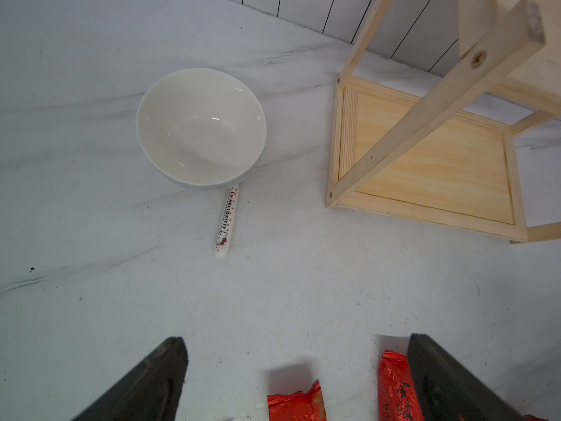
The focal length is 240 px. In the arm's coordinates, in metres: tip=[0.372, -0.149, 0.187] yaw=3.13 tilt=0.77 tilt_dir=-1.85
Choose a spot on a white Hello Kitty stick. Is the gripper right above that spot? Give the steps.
White Hello Kitty stick: at (223, 239)
Spot straight below the gripper: (250, 304)
Error right in the image: about -0.032 m
Error up in the image: about 0.065 m
Image right, in the arm's axes = (cos(yaw), sin(yaw)) = (cos(3.13), sin(3.13)) = (-1.000, 0.012)
Image up, in the arm's axes = (-sin(yaw), cos(yaw)) = (-0.012, -1.000)
Move = error right * image right + error up * image up = -0.032 * (-1.000, 0.012) + 0.065 * (-0.012, -1.000) = (0.031, -0.065) m
Target = tip + move = (0.372, -0.149) + (0.031, -0.065) = (0.403, -0.214) m
Distance to move = sqrt(0.031^2 + (-0.065)^2) = 0.072 m
Lined up (within 0.02 m)? 0.072 >= 0.02, so no
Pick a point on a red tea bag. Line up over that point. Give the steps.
Red tea bag: at (298, 407)
Spot straight below the gripper: (250, 304)
Error right in the image: about 0.047 m
Error up in the image: about -0.085 m
Image right, in the arm's axes = (cos(yaw), sin(yaw)) = (cos(3.13), sin(3.13)) = (-1.000, 0.012)
Image up, in the arm's axes = (-sin(yaw), cos(yaw)) = (-0.012, -1.000)
Move = error right * image right + error up * image up = 0.047 * (-1.000, 0.012) + (-0.085) * (-0.012, -1.000) = (-0.046, 0.086) m
Target = tip + move = (0.372, -0.149) + (-0.046, 0.086) = (0.326, -0.063) m
Distance to move = sqrt((-0.046)^2 + 0.086^2) = 0.098 m
Already lined up (within 0.02 m)? 0.098 >= 0.02, so no
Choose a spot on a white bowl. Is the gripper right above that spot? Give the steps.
White bowl: at (200, 116)
Spot straight below the gripper: (250, 304)
Error right in the image: about -0.066 m
Error up in the image: about 0.193 m
Image right, in the arm's axes = (cos(yaw), sin(yaw)) = (cos(3.13), sin(3.13)) = (-1.000, 0.012)
Image up, in the arm's axes = (-sin(yaw), cos(yaw)) = (-0.012, -1.000)
Move = error right * image right + error up * image up = -0.066 * (-1.000, 0.012) + 0.193 * (-0.012, -1.000) = (0.064, -0.194) m
Target = tip + move = (0.372, -0.149) + (0.064, -0.194) = (0.436, -0.343) m
Distance to move = sqrt(0.064^2 + (-0.194)^2) = 0.204 m
Lined up (within 0.02 m)? 0.204 >= 0.02, so no
